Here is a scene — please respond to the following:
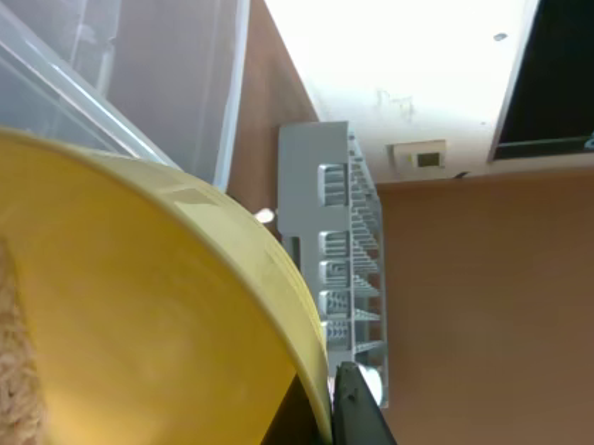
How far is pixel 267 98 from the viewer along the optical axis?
0.638 metres

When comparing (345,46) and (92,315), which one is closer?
(92,315)

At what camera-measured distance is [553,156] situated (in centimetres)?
112.3

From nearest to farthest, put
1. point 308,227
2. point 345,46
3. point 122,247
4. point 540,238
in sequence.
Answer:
point 122,247 → point 308,227 → point 345,46 → point 540,238

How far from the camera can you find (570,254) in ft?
3.550

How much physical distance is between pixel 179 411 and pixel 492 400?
103.3 cm

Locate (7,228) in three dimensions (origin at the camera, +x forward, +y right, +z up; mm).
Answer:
(118, -71, -2)

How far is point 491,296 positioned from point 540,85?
501mm

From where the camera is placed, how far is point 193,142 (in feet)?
0.737

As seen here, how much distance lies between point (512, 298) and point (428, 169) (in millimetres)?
381

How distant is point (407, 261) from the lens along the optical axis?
45.44 inches

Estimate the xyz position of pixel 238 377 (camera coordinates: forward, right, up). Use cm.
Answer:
(12.8, -1.6, -4.3)

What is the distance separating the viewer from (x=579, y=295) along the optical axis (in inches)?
40.92

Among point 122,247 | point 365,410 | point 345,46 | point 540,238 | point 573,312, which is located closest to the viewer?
point 365,410

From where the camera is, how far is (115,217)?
0.366 feet

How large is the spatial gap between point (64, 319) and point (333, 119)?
85.8cm

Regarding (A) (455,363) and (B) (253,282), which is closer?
(B) (253,282)

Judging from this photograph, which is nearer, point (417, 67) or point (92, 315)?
point (92, 315)

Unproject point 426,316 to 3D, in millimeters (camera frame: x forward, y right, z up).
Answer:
(1093, 313, -228)

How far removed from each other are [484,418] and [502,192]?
0.567 meters

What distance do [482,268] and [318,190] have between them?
25.97 inches

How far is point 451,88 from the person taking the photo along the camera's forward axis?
831 millimetres

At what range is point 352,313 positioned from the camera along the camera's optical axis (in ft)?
1.962
